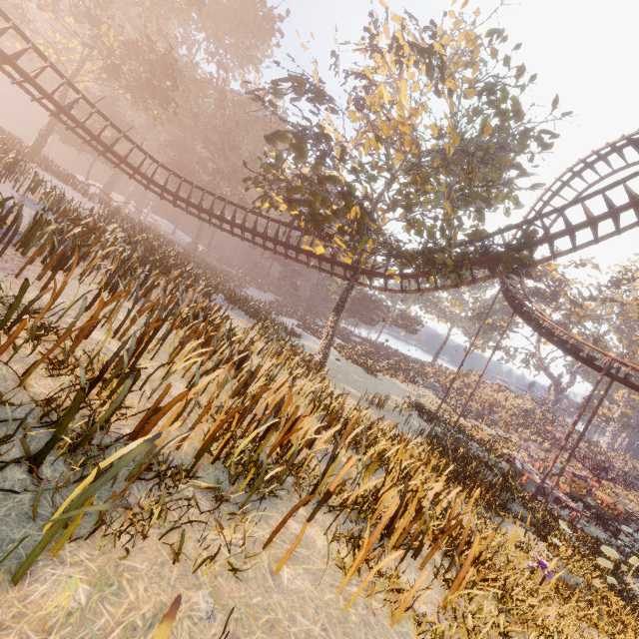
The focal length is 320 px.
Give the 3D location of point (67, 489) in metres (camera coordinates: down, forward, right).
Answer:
(1.45, 2.73, -2.15)

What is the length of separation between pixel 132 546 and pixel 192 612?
0.71 m

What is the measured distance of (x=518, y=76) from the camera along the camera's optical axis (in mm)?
14422

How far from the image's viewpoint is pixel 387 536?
588cm

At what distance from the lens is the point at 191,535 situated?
3.19 m

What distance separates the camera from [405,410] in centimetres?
2430

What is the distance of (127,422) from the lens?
4125 millimetres

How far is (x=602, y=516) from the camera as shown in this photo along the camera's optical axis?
21.1 metres

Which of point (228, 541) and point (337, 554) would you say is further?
point (337, 554)

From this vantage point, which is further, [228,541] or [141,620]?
[228,541]

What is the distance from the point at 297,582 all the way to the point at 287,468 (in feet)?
5.43

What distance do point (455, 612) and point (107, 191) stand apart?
6222 cm

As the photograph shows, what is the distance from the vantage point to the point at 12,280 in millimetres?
5523

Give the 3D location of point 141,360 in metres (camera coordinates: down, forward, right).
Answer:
(0.78, 6.02, -3.36)

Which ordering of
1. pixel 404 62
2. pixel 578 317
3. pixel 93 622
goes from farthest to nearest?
pixel 578 317, pixel 404 62, pixel 93 622

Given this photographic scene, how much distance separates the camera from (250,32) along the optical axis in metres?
46.4

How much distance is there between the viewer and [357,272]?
1845 cm

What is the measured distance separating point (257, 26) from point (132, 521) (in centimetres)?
6768

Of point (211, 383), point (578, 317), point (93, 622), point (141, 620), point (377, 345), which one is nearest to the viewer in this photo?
point (93, 622)

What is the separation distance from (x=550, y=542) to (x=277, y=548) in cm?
1298

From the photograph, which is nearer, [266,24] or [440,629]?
[440,629]

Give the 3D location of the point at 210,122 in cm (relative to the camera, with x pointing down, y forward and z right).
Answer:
(-3167, 5131, -1756)

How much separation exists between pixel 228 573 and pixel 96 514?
52.4 inches
